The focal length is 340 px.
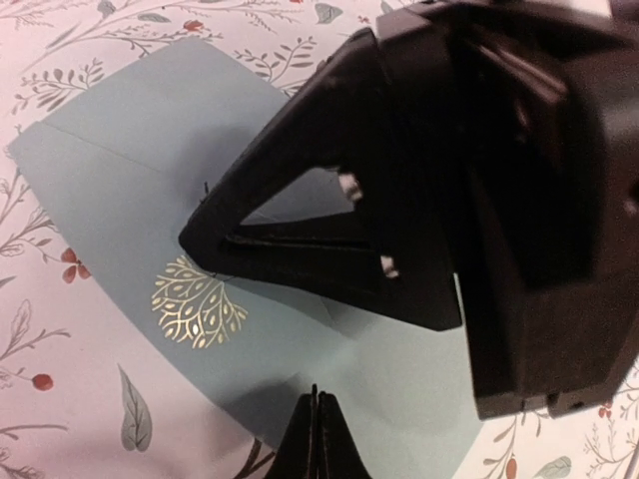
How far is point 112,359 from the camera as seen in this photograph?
0.288ft

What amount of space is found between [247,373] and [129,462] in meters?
0.049

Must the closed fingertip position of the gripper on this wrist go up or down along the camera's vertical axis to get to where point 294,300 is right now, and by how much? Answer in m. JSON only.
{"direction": "up", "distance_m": 0.030}

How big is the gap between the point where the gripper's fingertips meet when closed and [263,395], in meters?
0.017

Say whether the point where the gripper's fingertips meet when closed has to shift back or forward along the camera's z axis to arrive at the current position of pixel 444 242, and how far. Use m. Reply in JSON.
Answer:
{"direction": "back", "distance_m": 0.036}

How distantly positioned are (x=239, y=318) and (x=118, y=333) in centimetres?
4.0

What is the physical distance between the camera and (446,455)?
0.100 meters

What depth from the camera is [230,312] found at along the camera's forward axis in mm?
104

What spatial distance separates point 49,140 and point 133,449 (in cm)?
12.4

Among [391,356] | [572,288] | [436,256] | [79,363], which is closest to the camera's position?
[572,288]

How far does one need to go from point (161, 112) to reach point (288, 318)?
0.100 meters

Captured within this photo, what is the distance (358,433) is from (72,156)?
148 millimetres

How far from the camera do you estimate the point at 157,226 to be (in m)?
0.109

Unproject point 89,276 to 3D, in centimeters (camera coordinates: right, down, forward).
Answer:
(-7.6, 1.4, 9.6)

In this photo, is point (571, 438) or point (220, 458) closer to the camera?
point (220, 458)

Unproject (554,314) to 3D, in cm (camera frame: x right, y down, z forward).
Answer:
(2.3, 0.8, 2.7)

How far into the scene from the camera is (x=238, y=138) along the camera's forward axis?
0.133 m

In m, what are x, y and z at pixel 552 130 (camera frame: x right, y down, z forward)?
(0.024, -0.011, 0.028)

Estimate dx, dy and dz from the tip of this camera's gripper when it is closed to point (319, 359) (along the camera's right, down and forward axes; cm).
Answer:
(0.0, -1.1, 1.1)

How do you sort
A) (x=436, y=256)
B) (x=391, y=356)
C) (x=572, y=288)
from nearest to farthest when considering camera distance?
(x=572, y=288)
(x=436, y=256)
(x=391, y=356)

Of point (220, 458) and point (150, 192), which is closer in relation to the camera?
point (220, 458)

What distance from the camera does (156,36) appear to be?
0.149m

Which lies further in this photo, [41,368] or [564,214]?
[41,368]

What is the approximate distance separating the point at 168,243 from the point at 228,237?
0.091ft

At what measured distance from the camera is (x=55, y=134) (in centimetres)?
11.2

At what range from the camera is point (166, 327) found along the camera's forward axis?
0.097m

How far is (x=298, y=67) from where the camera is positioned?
0.528 feet
